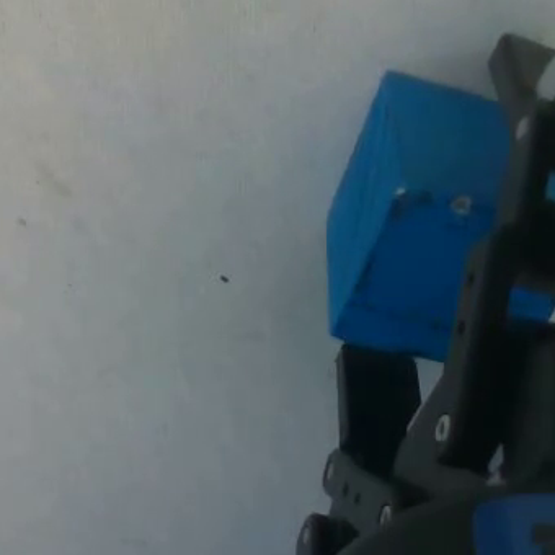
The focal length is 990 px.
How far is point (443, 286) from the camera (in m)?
0.232
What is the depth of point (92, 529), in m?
0.381
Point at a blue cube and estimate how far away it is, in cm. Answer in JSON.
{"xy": [418, 193], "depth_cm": 21.4}
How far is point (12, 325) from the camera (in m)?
0.305
